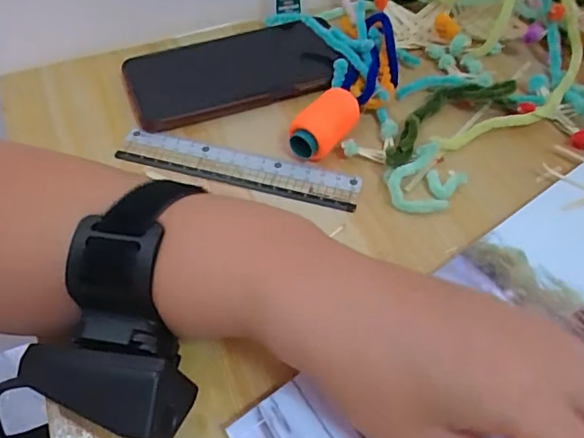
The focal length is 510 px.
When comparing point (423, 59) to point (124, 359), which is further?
point (423, 59)

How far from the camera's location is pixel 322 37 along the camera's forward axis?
38.0 cm

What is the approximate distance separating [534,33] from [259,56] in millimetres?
213

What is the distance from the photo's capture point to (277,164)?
1.079 ft

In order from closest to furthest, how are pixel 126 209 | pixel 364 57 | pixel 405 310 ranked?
1. pixel 405 310
2. pixel 126 209
3. pixel 364 57

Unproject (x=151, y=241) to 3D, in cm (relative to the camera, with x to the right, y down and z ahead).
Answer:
(-5.6, 0.9, 20.3)

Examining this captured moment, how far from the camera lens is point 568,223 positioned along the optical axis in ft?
0.97

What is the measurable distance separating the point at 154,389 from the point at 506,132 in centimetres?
27.7

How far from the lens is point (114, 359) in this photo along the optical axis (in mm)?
203

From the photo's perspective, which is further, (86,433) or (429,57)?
(429,57)

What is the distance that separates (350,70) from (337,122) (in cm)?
6.6

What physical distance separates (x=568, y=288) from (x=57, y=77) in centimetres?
37.2

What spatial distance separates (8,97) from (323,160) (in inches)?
9.76

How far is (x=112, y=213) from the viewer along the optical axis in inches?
8.27

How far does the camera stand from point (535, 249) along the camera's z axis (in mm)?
285

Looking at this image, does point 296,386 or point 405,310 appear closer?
point 405,310

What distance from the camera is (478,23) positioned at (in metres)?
0.46

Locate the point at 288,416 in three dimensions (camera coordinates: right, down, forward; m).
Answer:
(-0.001, 0.087, 0.225)

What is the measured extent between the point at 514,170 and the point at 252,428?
0.742 ft

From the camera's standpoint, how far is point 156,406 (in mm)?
194

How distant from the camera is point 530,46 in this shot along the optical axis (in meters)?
0.40

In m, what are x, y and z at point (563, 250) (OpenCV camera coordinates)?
(0.152, 0.018, 0.285)

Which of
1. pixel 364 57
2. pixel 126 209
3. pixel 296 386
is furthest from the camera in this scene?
pixel 364 57
